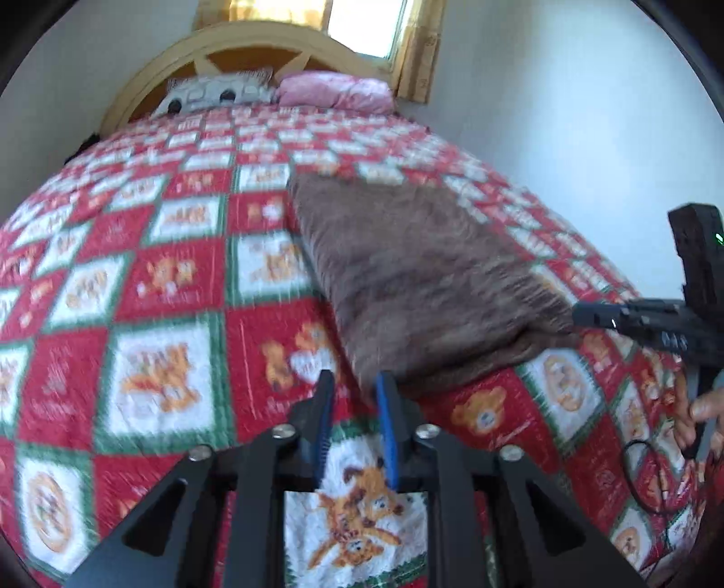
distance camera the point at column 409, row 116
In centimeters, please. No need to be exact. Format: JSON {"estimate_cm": 155}
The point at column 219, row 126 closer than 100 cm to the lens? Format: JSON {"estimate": true}
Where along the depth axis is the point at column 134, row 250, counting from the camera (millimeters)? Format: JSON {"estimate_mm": 197}
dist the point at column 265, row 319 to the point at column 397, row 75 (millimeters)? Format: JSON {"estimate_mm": 1858}
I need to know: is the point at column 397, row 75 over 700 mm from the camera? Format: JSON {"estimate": true}
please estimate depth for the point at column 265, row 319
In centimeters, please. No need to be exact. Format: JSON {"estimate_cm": 18}
